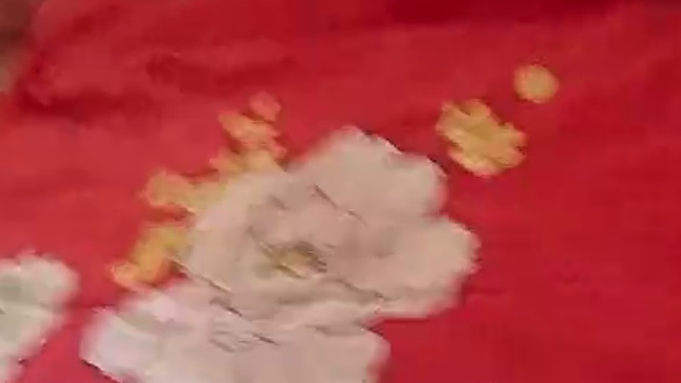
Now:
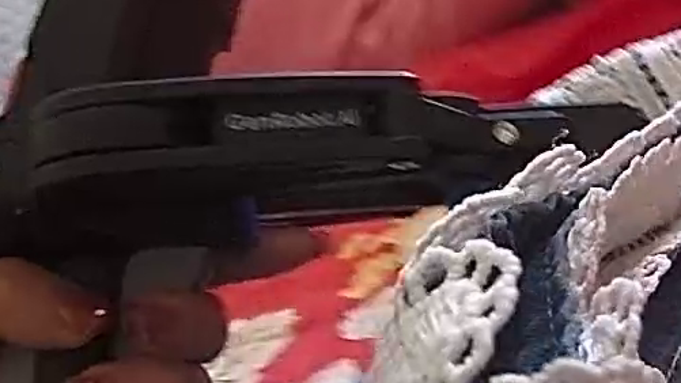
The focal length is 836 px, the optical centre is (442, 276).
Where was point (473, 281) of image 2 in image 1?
moved
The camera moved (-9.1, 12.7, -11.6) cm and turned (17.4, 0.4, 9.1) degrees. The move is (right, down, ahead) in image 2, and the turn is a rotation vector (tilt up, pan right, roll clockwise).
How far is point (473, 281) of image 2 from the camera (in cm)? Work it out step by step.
Match in image 1: it moved, so can't triangulate
Depth ≈ 7.7 cm
